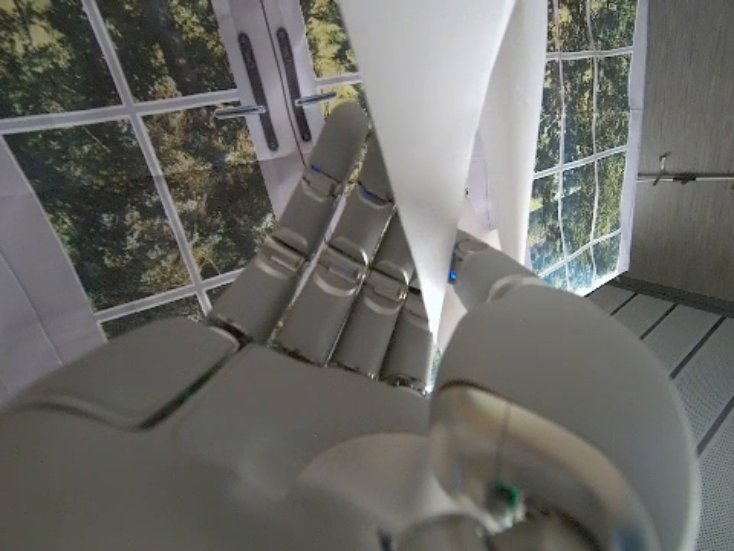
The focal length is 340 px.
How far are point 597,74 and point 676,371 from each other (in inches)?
51.80

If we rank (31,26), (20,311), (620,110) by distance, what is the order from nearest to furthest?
1. (31,26)
2. (20,311)
3. (620,110)

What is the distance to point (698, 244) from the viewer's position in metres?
1.552

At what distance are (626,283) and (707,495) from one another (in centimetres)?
121.1

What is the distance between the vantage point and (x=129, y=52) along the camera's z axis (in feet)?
1.349

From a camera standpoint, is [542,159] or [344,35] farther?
[542,159]

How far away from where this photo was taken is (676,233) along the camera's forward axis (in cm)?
161.7

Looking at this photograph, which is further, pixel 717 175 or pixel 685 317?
pixel 685 317

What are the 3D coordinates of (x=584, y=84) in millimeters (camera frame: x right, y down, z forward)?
(475, -381, 709)

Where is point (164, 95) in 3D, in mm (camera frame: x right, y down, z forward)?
(-234, -193, 429)

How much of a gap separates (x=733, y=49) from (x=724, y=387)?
4.122 feet

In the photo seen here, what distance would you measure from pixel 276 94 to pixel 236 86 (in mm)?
47

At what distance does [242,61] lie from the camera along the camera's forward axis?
0.446 metres

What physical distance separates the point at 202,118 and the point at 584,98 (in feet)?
2.464

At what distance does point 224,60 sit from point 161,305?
291 millimetres

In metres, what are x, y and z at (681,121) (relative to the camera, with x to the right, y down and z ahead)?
(1.463, -0.660, 1.472)

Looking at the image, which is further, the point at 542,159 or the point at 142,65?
the point at 542,159

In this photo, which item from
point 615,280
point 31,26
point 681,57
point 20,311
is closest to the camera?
point 31,26

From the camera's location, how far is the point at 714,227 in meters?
1.479

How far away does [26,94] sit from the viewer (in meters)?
0.385

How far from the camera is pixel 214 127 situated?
45.0 centimetres

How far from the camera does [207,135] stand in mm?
450

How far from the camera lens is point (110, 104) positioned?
0.416m
